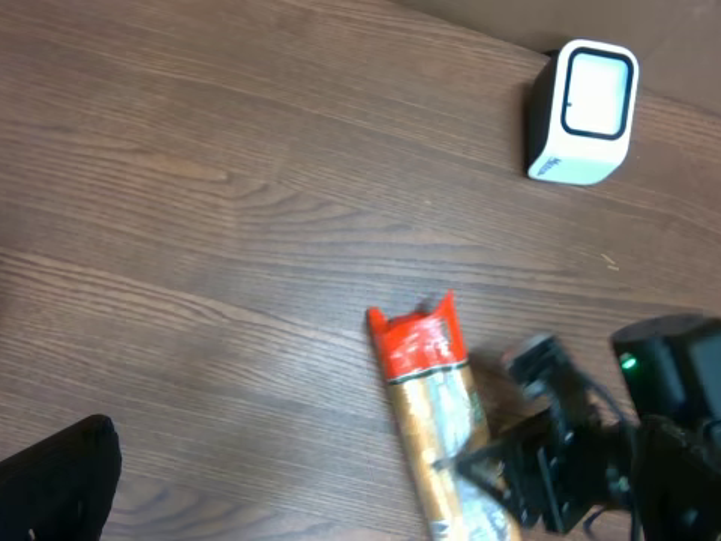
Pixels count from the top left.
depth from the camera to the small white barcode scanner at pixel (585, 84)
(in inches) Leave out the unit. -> 18.7
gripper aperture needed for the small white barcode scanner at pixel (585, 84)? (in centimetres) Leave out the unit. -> 10.2
